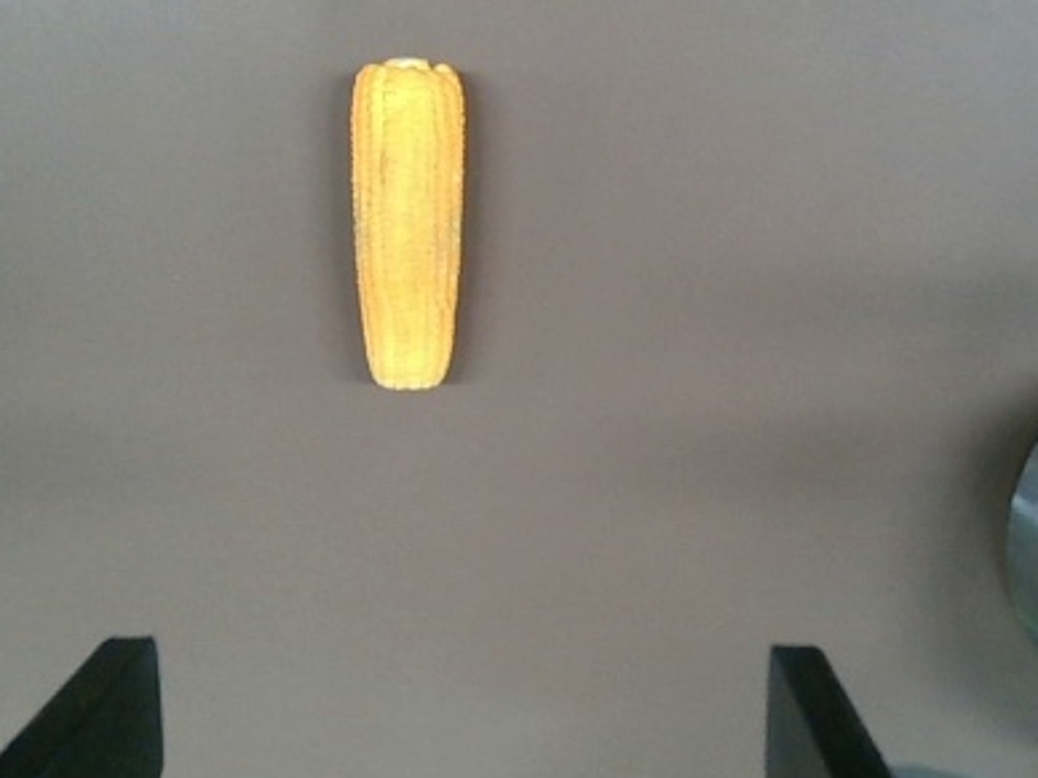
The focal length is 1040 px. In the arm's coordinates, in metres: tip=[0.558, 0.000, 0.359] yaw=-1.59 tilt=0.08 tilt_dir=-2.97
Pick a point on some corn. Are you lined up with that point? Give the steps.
Corn: pixel (407, 102)
Where the gripper would land: (502, 273)
Gap right in the image ≈ -0.041 m
Gap up in the image ≈ 0.085 m
Image right, in the arm's axes = (cos(yaw), sin(yaw)) = (cos(-1.59), sin(-1.59)) = (-0.019, -1.000)
Image up, in the arm's axes = (-sin(yaw), cos(yaw)) = (1.000, -0.019)
Move = gap right · image right + gap up · image up = -0.041 · (-0.019, -1.000) + 0.085 · (1.000, -0.019) = (0.086, 0.039) m
Target = tip + move = (0.558, 0.000) + (0.086, 0.039) = (0.644, 0.039) m
Length of the move = √(0.086² + 0.039²) = 0.094 m
Lined up (within 0.02 m)? 0.094 ≥ 0.02, so no
